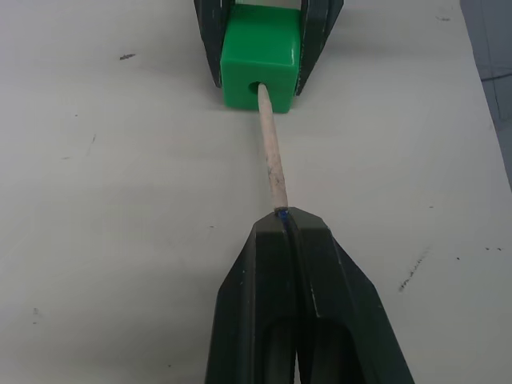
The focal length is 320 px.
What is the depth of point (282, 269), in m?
0.07
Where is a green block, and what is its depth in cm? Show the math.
Pixel: (262, 40)
Endpoints: (222, 54), (298, 62)
Size in pixels = √((298 − 222)² + (62 − 54)²) = 76 px
Physical size ≈ 2.9 cm
Depth = focal length × physical size / size in pixels = 320 × 2.9 / 76 = 12.2 cm
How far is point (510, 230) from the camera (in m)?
0.12
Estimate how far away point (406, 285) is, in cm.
11.5
